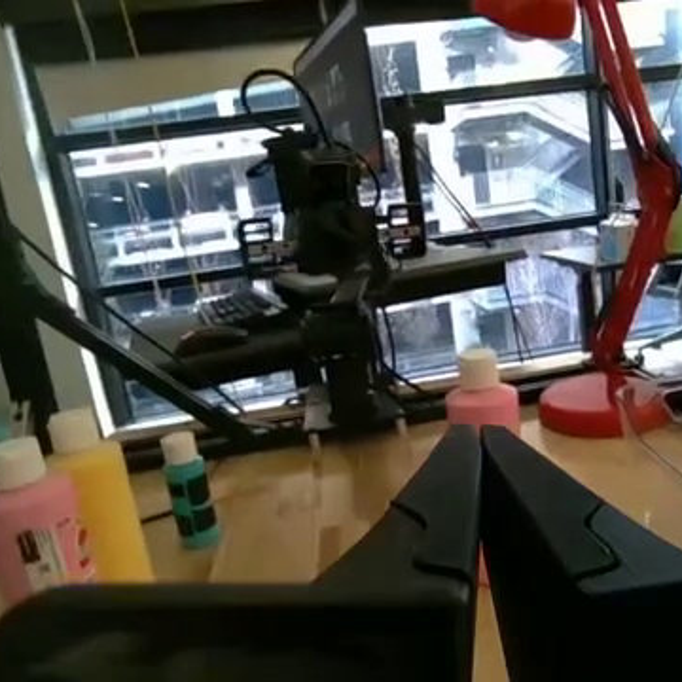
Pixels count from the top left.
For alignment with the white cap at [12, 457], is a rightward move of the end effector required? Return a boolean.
False

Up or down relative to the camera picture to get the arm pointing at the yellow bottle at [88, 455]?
Down

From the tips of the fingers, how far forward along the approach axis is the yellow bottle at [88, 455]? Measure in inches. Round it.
Around 10 inches

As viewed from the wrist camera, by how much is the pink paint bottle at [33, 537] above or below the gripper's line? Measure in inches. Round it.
Down 7 inches

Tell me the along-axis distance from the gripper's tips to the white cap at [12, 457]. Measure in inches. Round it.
Around 8 inches

